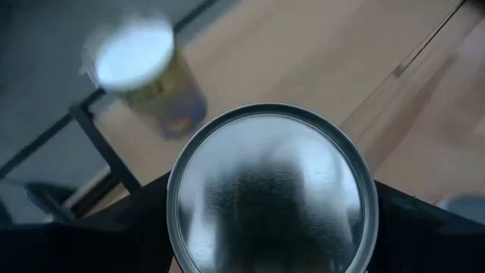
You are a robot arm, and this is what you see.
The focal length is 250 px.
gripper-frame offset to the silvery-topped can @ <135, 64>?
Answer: 85 millimetres to the left; 46 millimetres up; 78 millimetres forward.
